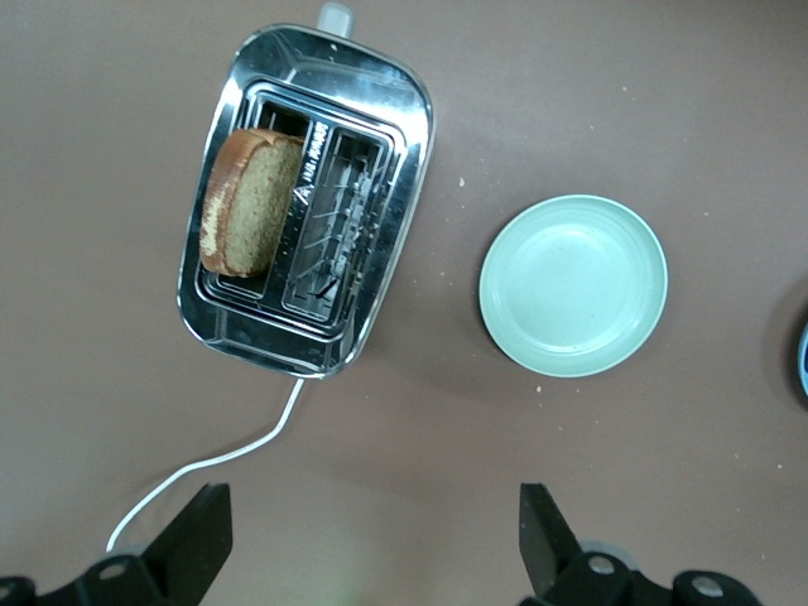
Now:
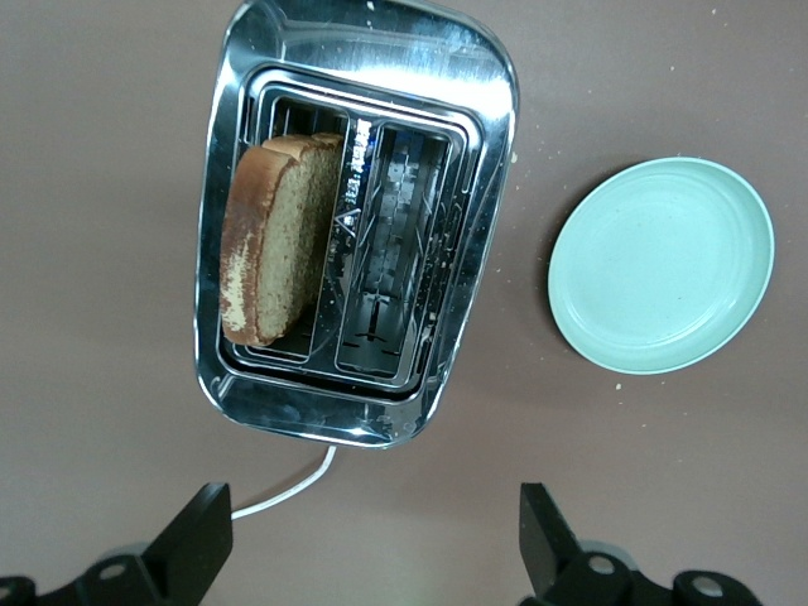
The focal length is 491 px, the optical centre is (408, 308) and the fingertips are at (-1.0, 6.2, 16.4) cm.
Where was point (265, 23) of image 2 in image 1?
[262, 51]
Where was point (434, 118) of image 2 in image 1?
[371, 127]
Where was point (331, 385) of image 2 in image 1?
[277, 319]
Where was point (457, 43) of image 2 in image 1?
[390, 78]
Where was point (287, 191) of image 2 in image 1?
[259, 162]
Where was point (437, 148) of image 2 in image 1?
[374, 150]
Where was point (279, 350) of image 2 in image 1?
[243, 288]
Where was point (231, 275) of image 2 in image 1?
[210, 211]
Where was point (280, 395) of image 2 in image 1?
[238, 322]
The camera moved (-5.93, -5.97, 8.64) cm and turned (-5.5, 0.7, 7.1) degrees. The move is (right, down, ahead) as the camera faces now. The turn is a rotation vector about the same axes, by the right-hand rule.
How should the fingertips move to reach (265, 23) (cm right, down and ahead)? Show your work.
Same point in image 1: (262, 51)
Lens distortion: small
With the camera's turn undone = (262, 51) rotated by (5.5, -0.7, -7.1) degrees = (211, 9)
Parallax in x = 211 - 265 = -54 px
Pixels from centre = 211 - 408 = -197 px
Depth = (focal length * move right - pixels from centre * move ahead) / parallax = (491 * (-5.93) - (-197) * 8.64) / (-54) = (-2911.63 - (-1702.08)) / (-54) = -1209.55 / (-54) = 22.4 cm
Right of the camera ~ -6.6 cm
Down from the camera ~ -13.2 cm
Offset = (right, down, depth) - fingertips = (-6.6, -13.2, 22.4) - (-1.0, 6.2, 16.4) = (-5.6, -19.4, 6.0) cm
Would closing now pinch that exact spot? no
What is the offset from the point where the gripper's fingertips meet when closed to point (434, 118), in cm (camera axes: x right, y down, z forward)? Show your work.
Same point in image 1: (371, 127)
Lens distortion: small
With the camera's turn undone = (371, 127) rotated by (5.5, -0.7, -7.1) degrees = (337, 78)
Parallax in x = 337 - 434 = -97 px
Pixels from centre = 337 - 408 = -71 px
Depth = (focal length * move right - pixels from centre * move ahead) / parallax = (491 * (-5.93) - (-71) * 8.64) / (-97) = (-2911.63 - (-613.44)) / (-97) = -2298.19 / (-97) = 23.7 cm
Right of the camera = (x - centre x) * depth / focal length = (434 - 408) * 23.7 / 491 = 1.3 cm
Down from the camera = (y - centre y) * depth / focal length = (118 - 308) * 23.7 / 491 = -9.2 cm
Offset = (right, down, depth) - fingertips = (1.3, -9.2, 23.7) - (-1.0, 6.2, 16.4) = (2.3, -15.4, 7.3) cm
Would closing now pinch that exact spot? no
